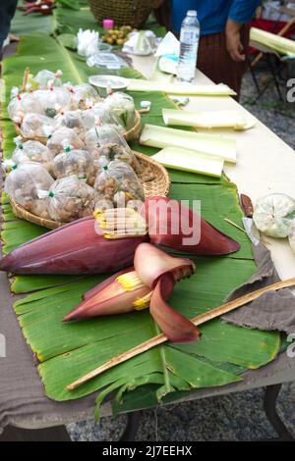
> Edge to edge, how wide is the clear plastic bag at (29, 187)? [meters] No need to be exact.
0.09
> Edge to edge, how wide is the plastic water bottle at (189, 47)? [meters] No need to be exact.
0.05
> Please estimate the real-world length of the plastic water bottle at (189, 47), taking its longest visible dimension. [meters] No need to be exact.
0.21
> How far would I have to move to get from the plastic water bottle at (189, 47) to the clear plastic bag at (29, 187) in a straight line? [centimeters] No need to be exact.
95
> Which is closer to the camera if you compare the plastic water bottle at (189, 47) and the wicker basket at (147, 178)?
wicker basket
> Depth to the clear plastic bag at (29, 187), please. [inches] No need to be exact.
54
